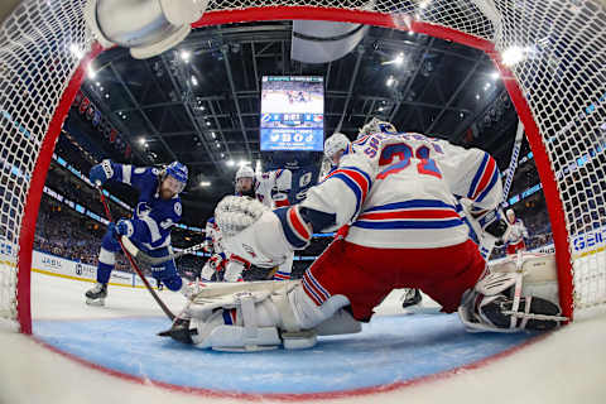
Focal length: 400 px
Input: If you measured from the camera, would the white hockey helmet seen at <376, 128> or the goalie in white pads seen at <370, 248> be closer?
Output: the goalie in white pads
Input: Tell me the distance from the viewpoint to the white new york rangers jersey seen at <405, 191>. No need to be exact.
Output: approx. 1.5m
